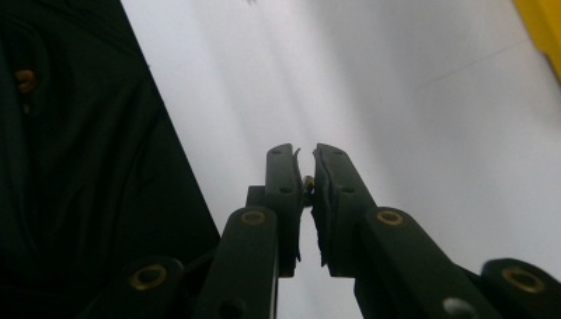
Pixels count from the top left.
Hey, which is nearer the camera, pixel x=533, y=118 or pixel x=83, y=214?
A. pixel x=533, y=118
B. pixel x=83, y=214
A
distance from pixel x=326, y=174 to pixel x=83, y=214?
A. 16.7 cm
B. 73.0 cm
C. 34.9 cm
C
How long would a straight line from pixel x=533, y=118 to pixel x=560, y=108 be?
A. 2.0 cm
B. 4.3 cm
A
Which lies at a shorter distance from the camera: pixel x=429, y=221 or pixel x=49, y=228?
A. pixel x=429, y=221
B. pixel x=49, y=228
A
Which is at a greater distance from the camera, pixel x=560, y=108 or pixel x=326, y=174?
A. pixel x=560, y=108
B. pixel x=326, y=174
A
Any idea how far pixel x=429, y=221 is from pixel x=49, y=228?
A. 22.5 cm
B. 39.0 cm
B
